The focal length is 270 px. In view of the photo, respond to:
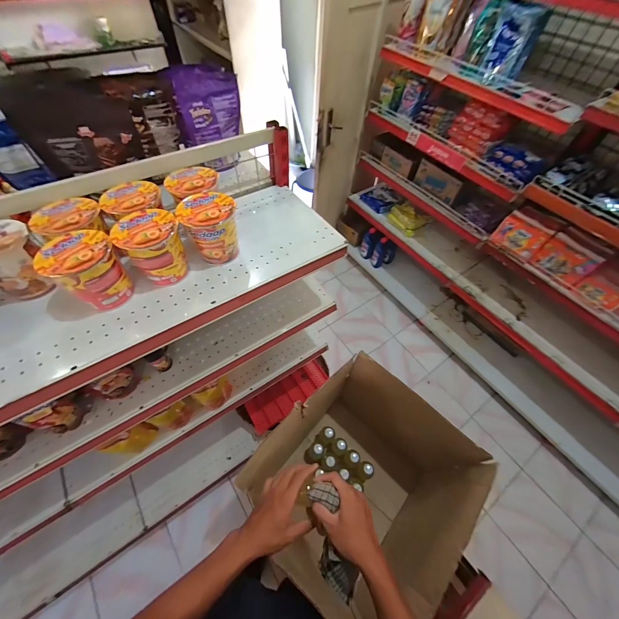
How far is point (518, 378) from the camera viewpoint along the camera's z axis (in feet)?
5.339

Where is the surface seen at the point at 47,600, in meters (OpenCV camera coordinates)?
(-0.875, 0.973, 0.918)

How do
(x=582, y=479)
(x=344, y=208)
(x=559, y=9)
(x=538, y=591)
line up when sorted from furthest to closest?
1. (x=344, y=208)
2. (x=582, y=479)
3. (x=538, y=591)
4. (x=559, y=9)

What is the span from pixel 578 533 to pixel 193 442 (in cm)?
170.8

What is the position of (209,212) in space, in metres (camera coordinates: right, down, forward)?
(-0.186, -0.182, 0.514)

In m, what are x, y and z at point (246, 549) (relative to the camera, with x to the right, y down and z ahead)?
(-0.098, 0.371, 0.424)

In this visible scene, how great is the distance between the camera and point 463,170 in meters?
1.185

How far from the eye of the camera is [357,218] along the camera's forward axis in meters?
1.876

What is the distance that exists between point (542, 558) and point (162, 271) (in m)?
1.807

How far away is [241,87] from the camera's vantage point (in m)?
2.051

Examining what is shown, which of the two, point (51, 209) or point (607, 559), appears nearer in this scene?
point (51, 209)

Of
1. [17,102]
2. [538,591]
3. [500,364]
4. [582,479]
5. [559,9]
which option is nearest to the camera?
[17,102]

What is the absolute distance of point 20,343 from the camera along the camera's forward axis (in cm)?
46.6

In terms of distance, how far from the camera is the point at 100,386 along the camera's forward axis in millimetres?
604

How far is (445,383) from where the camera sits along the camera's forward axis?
1587 millimetres

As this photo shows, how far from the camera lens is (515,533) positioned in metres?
1.203

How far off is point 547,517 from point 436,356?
2.734 ft

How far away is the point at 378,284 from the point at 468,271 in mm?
560

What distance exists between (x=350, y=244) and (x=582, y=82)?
1252mm

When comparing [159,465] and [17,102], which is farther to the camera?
[159,465]

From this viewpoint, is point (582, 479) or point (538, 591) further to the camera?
point (582, 479)

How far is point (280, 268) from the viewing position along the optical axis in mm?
587

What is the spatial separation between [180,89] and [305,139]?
2.218 metres
